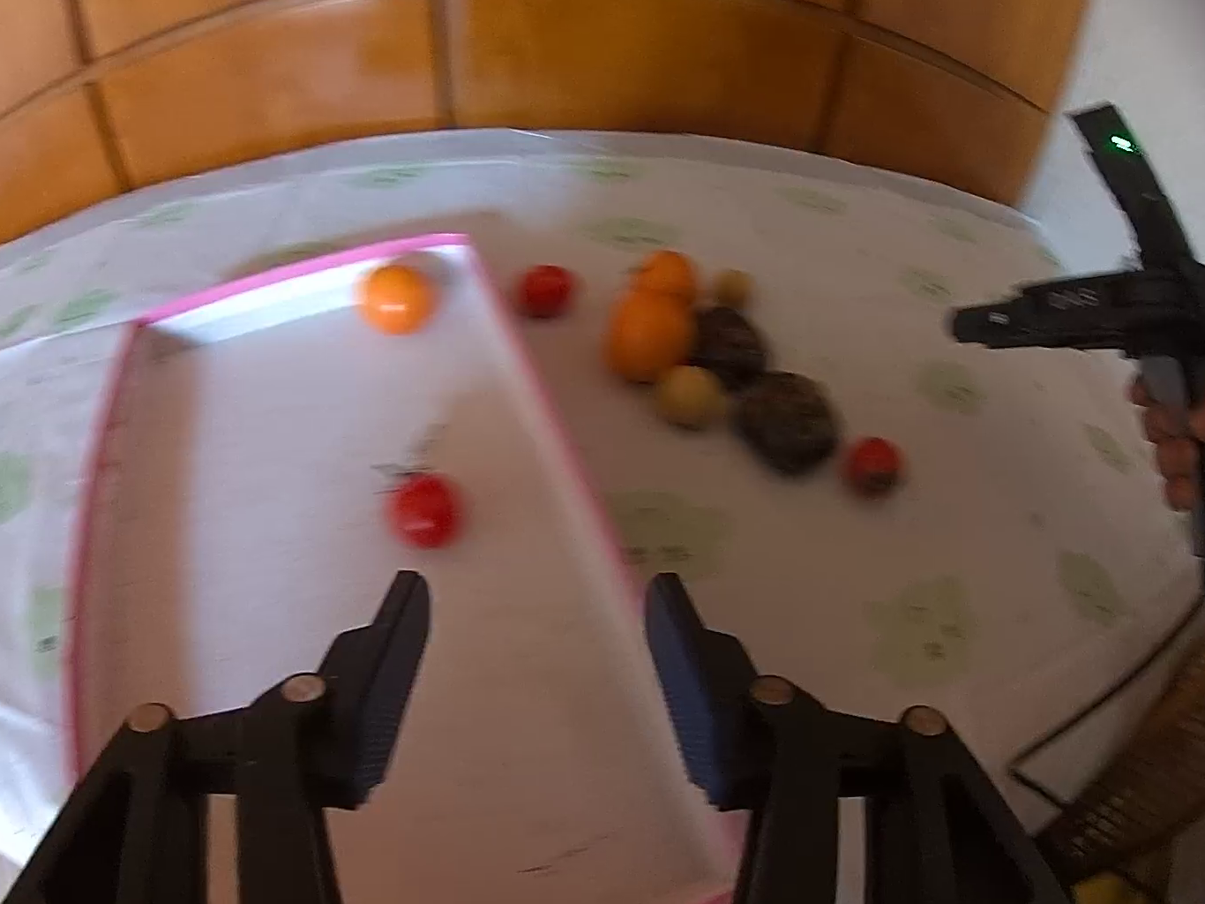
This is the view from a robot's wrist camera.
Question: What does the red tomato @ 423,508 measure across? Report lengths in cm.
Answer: approximately 2.4 centimetres

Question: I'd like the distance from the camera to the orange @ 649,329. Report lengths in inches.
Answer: approximately 8.8 inches

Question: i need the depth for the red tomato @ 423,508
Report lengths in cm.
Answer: approximately 17.4 centimetres

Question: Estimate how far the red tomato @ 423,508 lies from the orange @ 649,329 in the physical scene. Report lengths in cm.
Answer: approximately 12.0 centimetres

